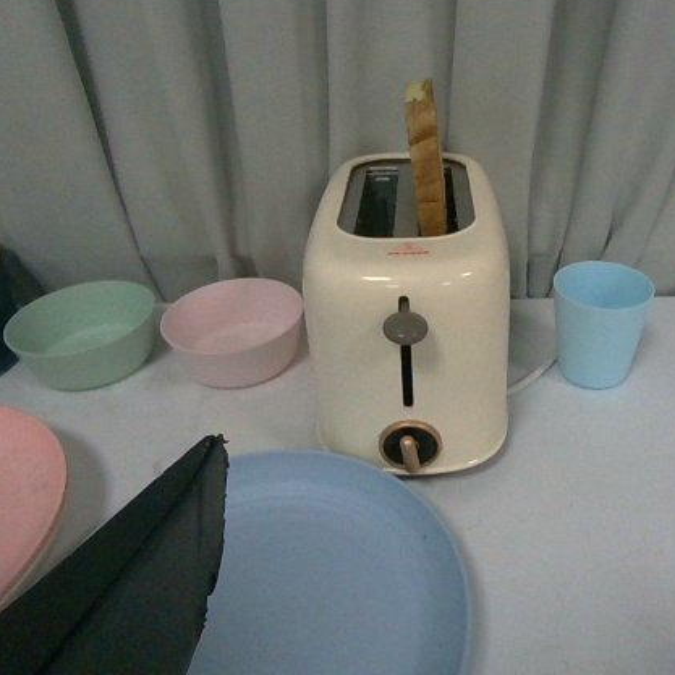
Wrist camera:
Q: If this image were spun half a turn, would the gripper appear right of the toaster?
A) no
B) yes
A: A)
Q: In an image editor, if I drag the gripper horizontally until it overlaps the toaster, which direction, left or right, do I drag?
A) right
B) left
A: B)
